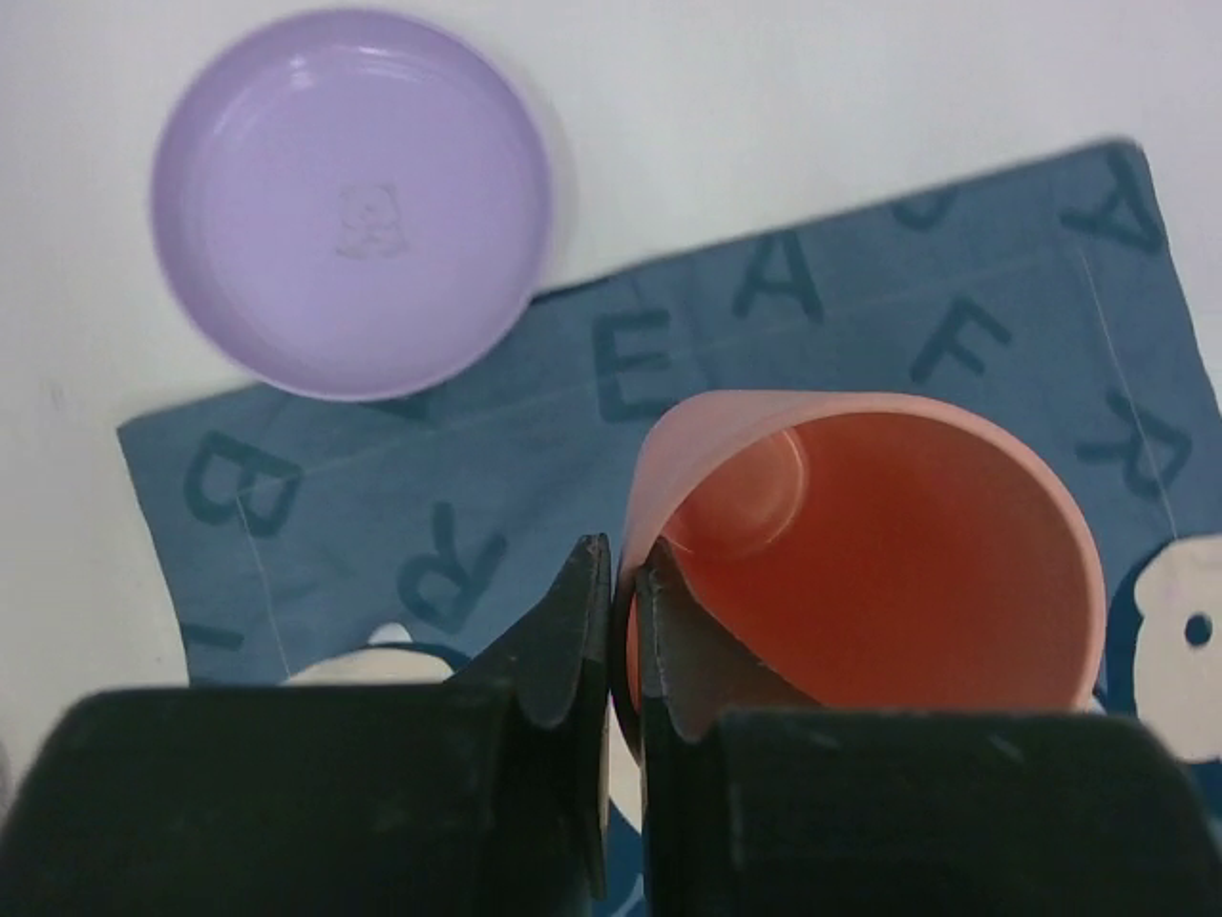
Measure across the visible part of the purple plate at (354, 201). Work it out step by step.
Physical span: about 20.3 cm
Edges: (153, 206), (550, 206)
Span in the image = 550 - 153 = 397 px
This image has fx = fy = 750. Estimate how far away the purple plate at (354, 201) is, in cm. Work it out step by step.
Distance = focal length * physical span / span in the image = 750 * 20.3 / 397 = 38.4 cm
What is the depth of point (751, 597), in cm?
20.8
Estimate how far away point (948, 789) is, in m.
0.030
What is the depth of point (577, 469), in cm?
39.3
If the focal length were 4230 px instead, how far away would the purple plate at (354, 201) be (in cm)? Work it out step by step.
Distance = focal length * physical span / span in the image = 4230 * 20.3 / 397 = 216.3 cm
